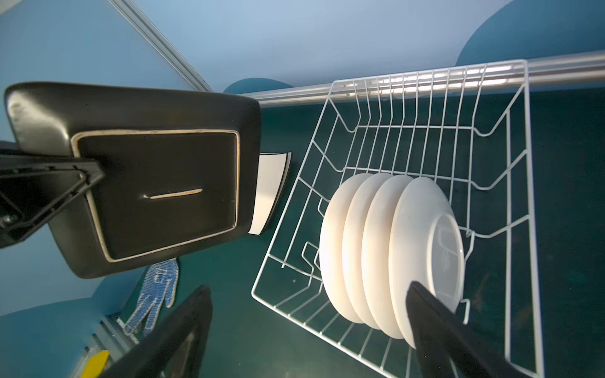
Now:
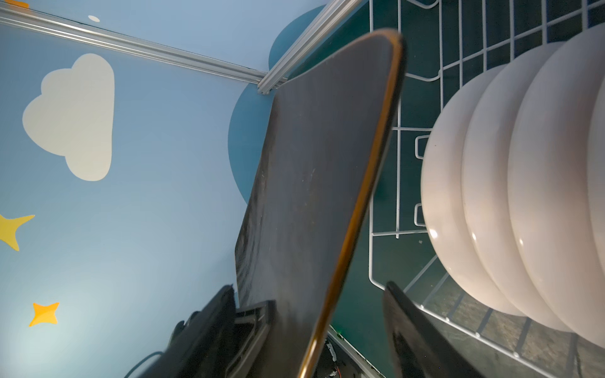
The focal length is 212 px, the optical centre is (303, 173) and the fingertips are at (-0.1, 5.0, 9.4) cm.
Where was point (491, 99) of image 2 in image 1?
[367, 183]
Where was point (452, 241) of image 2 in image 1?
[331, 256]
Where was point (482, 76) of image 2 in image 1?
[364, 174]
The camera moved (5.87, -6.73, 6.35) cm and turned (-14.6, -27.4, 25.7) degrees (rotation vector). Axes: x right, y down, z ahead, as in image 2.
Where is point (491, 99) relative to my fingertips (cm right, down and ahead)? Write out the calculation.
Same point in image 1: (367, 183)
Lens distortion: small, but non-square pixels can throw off triangulation
Depth by eye ≈ 14.1 cm
Right of the camera ≈ 12.5 cm
Down from the camera ≈ -4.6 cm
Offset = (right, down, depth) - fingertips = (12.5, -4.6, 14.1) - (-0.1, 5.0, 9.4) = (12.6, -9.6, 4.7) cm
Between the fingers? no
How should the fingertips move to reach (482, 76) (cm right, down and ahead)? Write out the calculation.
Same point in image 1: (364, 174)
Lens distortion: small, but non-square pixels can throw off triangulation
Depth by eye ≈ 16.1 cm
Right of the camera ≈ 13.6 cm
Down from the camera ≈ -6.9 cm
Offset = (right, down, depth) - fingertips = (13.6, -6.9, 16.1) - (-0.1, 5.0, 9.4) = (13.7, -11.9, 6.7) cm
Between the fingers? no
